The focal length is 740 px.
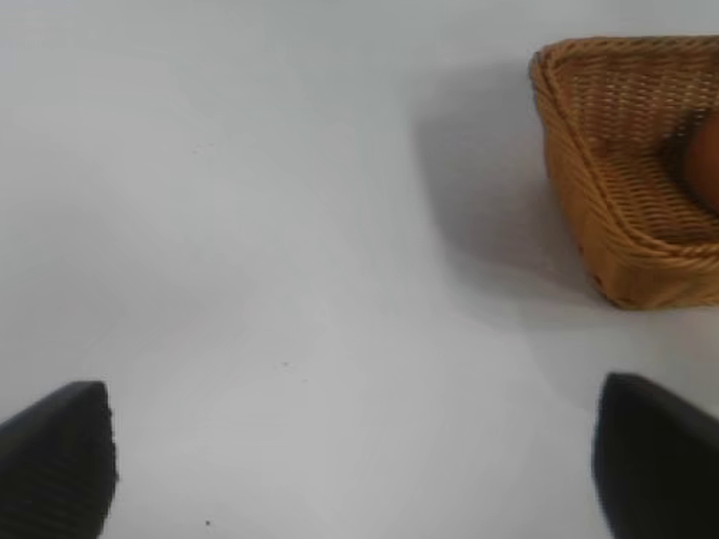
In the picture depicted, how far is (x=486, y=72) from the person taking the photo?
61.1 cm

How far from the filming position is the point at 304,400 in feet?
1.403

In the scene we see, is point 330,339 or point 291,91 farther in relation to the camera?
point 291,91

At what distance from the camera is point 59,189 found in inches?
20.18

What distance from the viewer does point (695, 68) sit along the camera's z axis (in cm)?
51.7

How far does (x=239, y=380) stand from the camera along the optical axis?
1.421 feet

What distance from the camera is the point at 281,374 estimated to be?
436 millimetres

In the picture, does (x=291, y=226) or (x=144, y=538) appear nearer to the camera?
(x=144, y=538)

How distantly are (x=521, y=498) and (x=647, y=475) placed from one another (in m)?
0.314

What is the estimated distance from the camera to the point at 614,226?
39.5 centimetres

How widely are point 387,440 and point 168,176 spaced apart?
0.246 meters

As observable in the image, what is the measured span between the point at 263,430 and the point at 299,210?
0.536ft

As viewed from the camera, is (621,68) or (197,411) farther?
(621,68)

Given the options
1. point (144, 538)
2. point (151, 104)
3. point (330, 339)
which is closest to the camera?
point (144, 538)

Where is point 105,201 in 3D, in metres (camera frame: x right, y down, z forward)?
(-0.172, -0.046, 0.509)

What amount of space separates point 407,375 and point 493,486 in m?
0.079

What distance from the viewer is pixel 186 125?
55.8cm

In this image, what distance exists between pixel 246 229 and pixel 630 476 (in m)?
0.410

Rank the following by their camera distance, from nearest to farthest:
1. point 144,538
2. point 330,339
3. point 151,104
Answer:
point 144,538
point 330,339
point 151,104

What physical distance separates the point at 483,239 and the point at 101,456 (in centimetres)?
41.1

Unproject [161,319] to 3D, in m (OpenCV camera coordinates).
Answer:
(-0.120, 0.031, 0.454)

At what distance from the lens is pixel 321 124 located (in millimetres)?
567

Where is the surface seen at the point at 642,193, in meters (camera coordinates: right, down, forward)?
(0.198, -0.053, 0.524)
